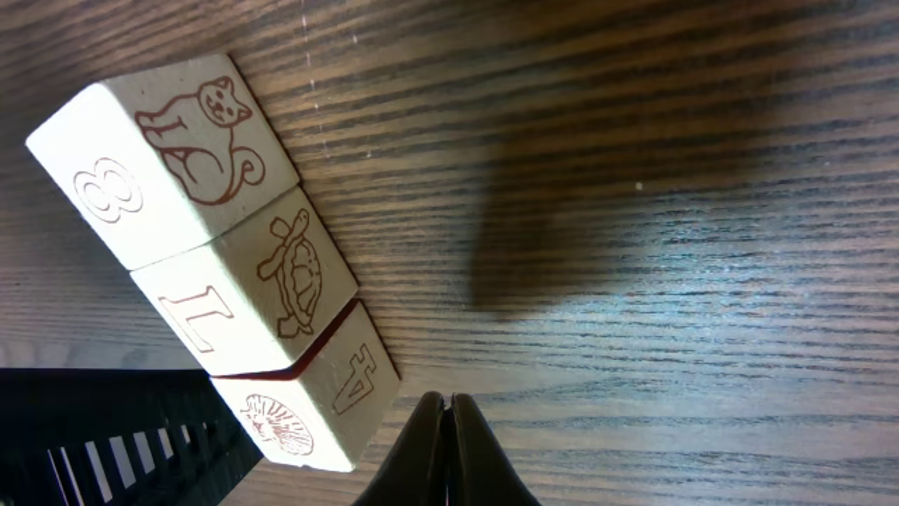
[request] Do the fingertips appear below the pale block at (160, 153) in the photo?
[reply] Yes.
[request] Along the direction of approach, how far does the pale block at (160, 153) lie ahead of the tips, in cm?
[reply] 0.6 centimetres.
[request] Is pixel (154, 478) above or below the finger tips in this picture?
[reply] Below.
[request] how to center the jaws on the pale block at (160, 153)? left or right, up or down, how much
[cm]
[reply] Left by 4.9 centimetres, up by 5.4 centimetres.
